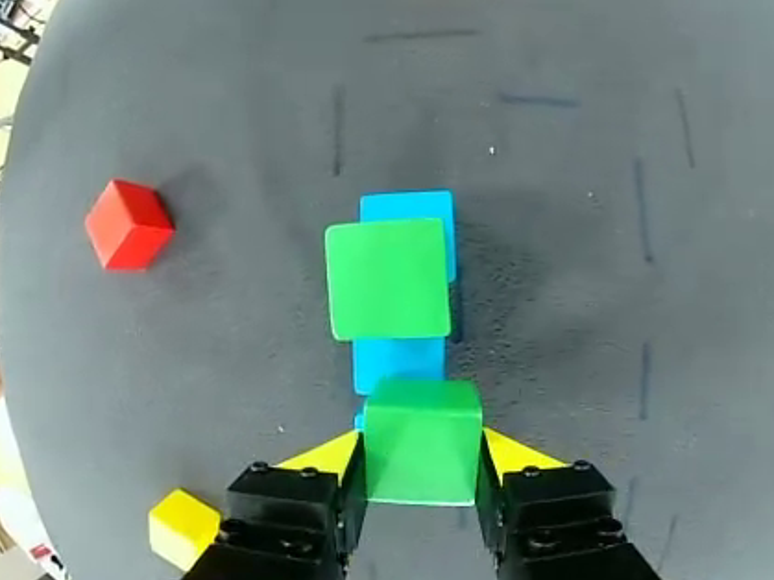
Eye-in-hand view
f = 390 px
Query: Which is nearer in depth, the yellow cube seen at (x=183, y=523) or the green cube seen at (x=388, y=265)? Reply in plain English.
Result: Looking at the yellow cube seen at (x=183, y=523) and the green cube seen at (x=388, y=265), what sits nearer the lens is the green cube.
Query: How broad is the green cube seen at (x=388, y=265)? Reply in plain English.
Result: Side to side, the width of the green cube seen at (x=388, y=265) is about 2.9 centimeters.
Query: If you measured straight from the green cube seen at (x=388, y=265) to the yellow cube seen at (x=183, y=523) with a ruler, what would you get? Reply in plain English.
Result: As the crow flies, the green cube seen at (x=388, y=265) to the yellow cube seen at (x=183, y=523) is 17.1 centimeters.
